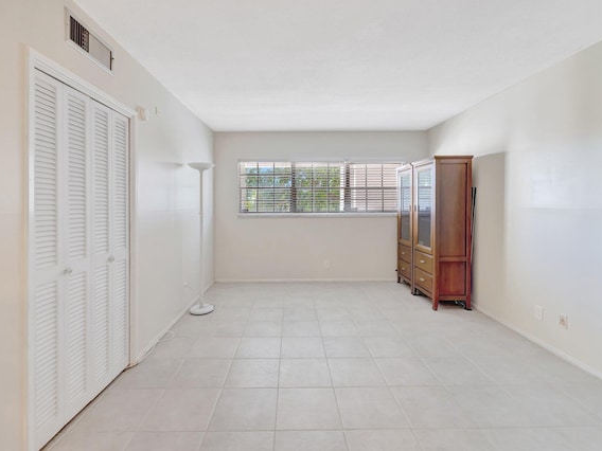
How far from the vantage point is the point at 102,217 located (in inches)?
87.4

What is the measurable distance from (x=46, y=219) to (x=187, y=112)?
8.72 ft

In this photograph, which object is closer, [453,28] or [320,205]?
[453,28]

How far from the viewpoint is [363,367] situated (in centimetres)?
254

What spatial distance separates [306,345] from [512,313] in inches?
84.4

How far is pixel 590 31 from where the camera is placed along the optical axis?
2.25 m

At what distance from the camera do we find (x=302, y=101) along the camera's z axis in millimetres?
3750

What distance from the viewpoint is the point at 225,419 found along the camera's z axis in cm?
192

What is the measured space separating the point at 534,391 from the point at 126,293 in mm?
3027

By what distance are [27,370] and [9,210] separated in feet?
2.45

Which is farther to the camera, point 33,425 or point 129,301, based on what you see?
point 129,301

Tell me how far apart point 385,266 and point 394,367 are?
9.92 feet

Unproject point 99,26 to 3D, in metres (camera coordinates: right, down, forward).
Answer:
(-1.33, -1.31, 2.15)

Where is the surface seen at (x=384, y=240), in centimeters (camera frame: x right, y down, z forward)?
(138, 25, 543)

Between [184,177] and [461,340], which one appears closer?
[461,340]

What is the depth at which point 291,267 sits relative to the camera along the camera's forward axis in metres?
5.43

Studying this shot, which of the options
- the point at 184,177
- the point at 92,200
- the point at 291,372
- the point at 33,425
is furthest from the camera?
the point at 184,177

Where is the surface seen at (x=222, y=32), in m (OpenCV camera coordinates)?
(-0.54, -1.33, 2.24)

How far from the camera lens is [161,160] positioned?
10.5ft

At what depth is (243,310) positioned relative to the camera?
3.92 metres

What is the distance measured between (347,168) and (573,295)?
351 centimetres

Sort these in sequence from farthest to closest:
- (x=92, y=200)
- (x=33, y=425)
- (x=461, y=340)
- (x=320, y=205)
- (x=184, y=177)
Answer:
(x=320, y=205)
(x=184, y=177)
(x=461, y=340)
(x=92, y=200)
(x=33, y=425)

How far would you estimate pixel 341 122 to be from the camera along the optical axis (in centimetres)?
474
